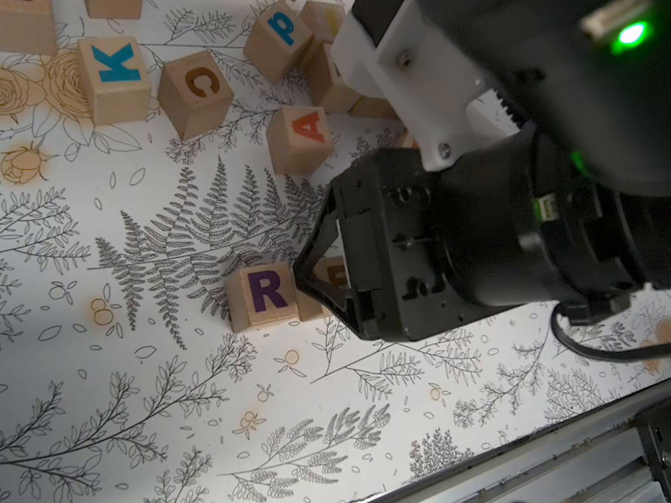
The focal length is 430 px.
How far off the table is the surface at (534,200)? 15.8 cm
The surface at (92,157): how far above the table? 0.0 cm
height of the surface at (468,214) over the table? 13.4 cm
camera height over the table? 23.7 cm
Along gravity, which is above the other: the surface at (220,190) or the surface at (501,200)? the surface at (501,200)
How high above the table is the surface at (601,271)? 16.5 cm
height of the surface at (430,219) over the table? 11.9 cm
